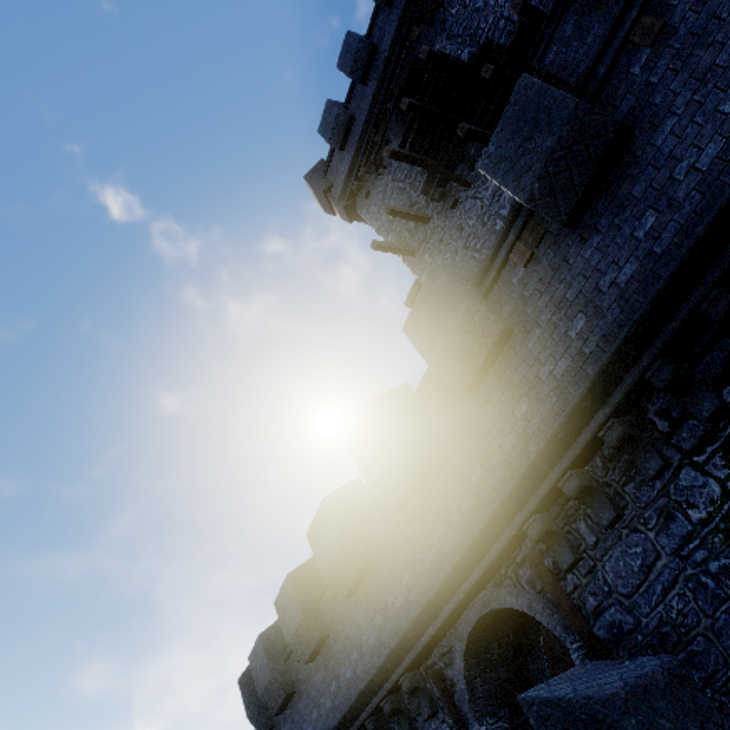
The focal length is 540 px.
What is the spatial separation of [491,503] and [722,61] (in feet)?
21.0

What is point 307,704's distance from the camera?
13.7m

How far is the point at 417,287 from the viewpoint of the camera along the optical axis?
63.9 feet

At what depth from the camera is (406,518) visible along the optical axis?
33.7 ft

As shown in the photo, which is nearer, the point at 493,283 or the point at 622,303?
the point at 622,303

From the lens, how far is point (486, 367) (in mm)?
8348

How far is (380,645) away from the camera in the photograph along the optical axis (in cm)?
1093

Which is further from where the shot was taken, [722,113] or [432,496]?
[432,496]

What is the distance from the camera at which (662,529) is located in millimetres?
6505

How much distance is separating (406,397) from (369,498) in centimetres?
233

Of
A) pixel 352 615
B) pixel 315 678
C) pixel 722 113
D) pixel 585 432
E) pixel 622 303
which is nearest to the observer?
pixel 722 113

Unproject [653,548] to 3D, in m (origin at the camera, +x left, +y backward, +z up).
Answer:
(-3.74, -6.59, -2.37)

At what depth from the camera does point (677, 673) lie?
5.55 meters

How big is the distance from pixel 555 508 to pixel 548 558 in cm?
81

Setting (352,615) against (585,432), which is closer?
(585,432)

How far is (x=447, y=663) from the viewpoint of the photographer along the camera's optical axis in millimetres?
9876

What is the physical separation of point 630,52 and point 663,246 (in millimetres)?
2518

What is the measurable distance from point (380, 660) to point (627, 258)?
9.05m

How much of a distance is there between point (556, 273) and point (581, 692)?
5.15 metres

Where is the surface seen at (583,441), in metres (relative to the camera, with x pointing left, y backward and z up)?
(-2.99, -7.05, -1.04)

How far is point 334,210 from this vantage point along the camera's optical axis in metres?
23.2

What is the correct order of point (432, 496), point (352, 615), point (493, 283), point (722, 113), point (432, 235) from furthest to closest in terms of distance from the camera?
point (432, 235) → point (352, 615) → point (432, 496) → point (493, 283) → point (722, 113)

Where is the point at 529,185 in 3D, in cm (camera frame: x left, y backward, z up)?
(-226, -720, 242)
